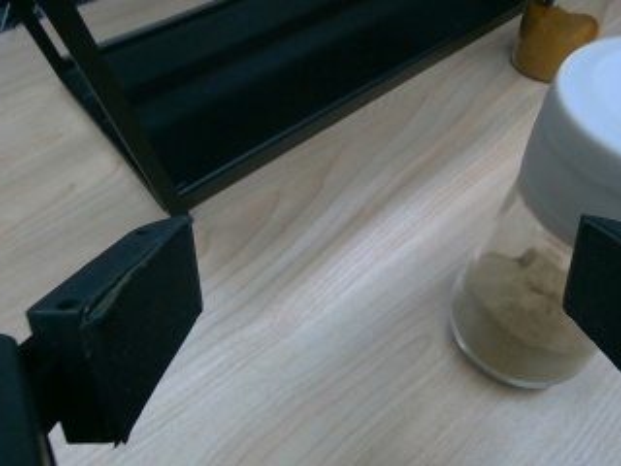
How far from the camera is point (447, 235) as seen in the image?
21.3 centimetres

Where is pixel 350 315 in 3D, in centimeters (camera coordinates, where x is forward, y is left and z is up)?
(19.3, -1.9, -3.8)

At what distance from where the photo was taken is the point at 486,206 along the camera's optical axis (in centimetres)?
22.2

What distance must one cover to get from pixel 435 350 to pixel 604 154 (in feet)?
0.395

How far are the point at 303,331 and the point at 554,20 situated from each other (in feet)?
0.813

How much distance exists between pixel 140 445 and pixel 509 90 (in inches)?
11.90

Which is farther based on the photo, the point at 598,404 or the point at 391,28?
the point at 391,28

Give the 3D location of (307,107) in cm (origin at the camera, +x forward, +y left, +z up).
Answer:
(28.0, 0.1, 8.3)

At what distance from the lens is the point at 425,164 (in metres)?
0.245

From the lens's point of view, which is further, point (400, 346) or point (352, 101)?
point (352, 101)

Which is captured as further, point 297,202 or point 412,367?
point 297,202

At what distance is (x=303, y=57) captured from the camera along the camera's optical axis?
0.319 m

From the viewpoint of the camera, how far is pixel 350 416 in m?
0.168

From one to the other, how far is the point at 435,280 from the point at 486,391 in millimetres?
54

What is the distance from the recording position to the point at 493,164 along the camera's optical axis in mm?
241

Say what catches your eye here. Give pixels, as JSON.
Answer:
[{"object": "white-lid jar", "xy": [608, 195]}]

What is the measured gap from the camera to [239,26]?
1.175 feet

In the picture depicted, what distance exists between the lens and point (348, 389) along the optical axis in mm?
175
